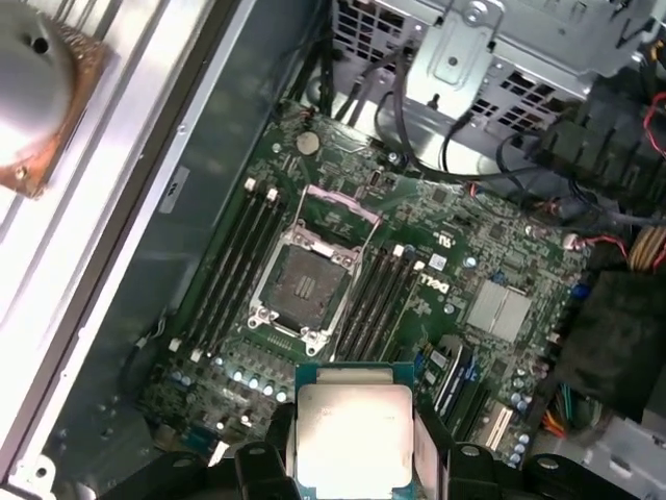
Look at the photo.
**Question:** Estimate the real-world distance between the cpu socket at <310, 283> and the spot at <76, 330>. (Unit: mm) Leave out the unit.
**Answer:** 186

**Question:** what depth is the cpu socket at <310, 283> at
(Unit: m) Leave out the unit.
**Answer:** 0.355

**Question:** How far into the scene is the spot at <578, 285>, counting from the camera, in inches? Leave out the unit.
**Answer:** 14.0

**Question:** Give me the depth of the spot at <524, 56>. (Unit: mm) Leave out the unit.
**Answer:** 283

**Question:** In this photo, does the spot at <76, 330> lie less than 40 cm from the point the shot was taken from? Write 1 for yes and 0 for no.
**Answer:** 1

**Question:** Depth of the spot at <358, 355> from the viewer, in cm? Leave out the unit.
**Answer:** 35.2

